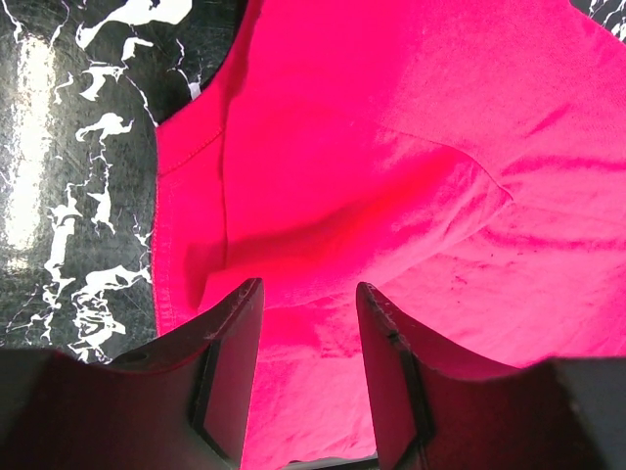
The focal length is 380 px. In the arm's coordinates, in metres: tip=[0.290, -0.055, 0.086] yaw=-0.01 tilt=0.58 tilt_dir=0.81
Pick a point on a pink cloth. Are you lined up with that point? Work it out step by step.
Pink cloth: at (426, 151)
Going straight down, the gripper lands at: (257, 219)
Error right in the picture ≈ 0.111 m
Error up in the picture ≈ 0.029 m
Picture right, in the arm's axes = (cos(yaw), sin(yaw)) = (cos(-0.01), sin(-0.01)) = (1.000, -0.010)
Picture up, in the arm's axes = (-sin(yaw), cos(yaw)) = (0.010, 1.000)
Move = error right × picture right + error up × picture up = 0.111 × (1.000, -0.010) + 0.029 × (0.010, 1.000) = (0.111, 0.028) m
Goal = tip + move = (0.290, -0.055) + (0.111, 0.028) = (0.401, -0.027) m
Distance to move = √(0.111² + 0.028²) = 0.114 m
Lined up (within 0.02 m)? 0.114 ≥ 0.02, so no
